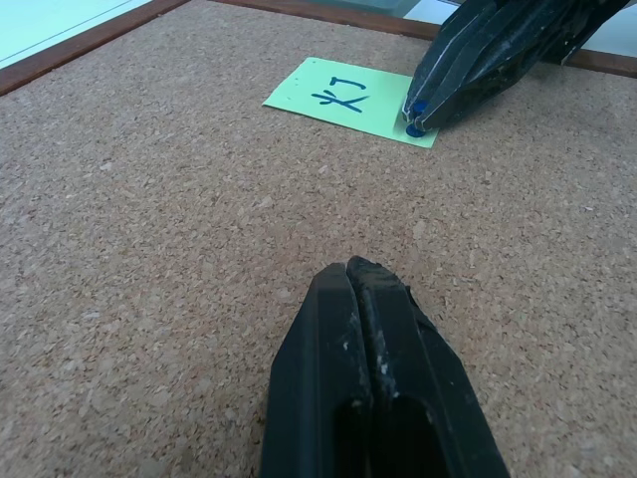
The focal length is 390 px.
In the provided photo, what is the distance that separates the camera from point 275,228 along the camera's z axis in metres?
0.118

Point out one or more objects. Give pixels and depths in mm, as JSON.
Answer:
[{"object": "blue pushpin", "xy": [412, 130], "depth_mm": 149}]

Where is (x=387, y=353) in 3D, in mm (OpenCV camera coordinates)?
(11, 18, 63)

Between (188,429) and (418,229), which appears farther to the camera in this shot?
(418,229)

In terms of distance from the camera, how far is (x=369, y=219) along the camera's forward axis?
0.121 metres

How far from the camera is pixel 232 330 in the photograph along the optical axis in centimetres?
9.6

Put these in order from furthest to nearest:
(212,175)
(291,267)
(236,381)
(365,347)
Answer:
(212,175), (291,267), (236,381), (365,347)

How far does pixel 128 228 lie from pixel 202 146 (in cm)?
4.4

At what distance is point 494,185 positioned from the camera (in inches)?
5.20

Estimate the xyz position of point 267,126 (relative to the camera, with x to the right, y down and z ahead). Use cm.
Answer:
(-2.0, -4.5, 15.3)

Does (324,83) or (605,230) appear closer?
(605,230)

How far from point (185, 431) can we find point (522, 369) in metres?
0.076

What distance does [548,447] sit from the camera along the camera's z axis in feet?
0.260

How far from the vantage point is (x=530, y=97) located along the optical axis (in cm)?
17.1

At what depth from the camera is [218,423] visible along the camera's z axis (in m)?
0.082

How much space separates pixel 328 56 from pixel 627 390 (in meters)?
0.179

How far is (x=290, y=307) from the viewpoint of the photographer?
100 millimetres
